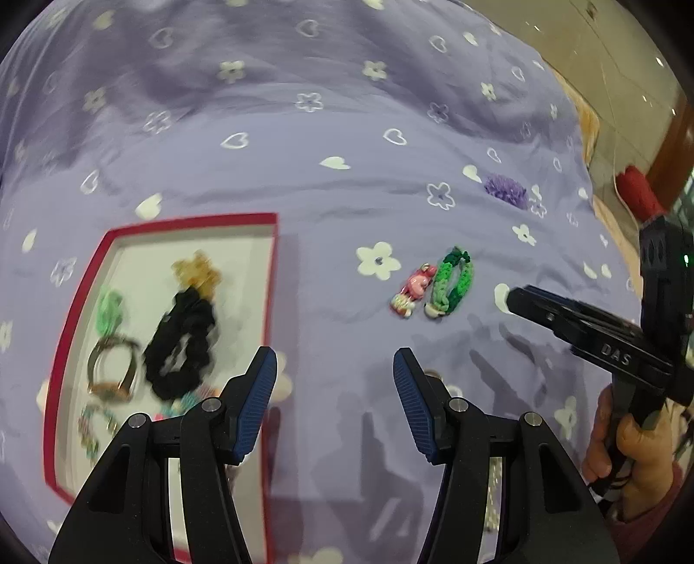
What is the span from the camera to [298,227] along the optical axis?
268mm

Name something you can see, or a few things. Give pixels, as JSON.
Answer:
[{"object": "black scrunchie", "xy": [182, 347]}]

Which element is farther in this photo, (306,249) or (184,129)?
(184,129)

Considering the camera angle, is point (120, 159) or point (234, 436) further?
point (120, 159)

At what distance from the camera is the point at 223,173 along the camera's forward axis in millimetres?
292

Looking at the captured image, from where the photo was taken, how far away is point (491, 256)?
0.276m

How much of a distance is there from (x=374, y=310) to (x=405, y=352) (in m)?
0.116

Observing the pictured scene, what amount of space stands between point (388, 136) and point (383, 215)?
191 millimetres

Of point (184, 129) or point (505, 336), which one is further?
point (184, 129)

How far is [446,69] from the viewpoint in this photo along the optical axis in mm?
348

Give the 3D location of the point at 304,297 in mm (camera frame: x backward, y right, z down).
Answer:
(-225, -26, 10)

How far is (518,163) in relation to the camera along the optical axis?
1.483ft

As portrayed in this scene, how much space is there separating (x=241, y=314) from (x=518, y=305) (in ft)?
0.700

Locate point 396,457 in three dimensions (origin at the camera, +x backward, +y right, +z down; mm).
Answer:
(-154, 43, 119)

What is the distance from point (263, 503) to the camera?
0.108 metres

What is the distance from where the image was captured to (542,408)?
170 mm

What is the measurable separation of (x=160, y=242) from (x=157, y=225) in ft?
0.070

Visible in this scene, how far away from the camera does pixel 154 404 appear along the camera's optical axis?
0.158 m
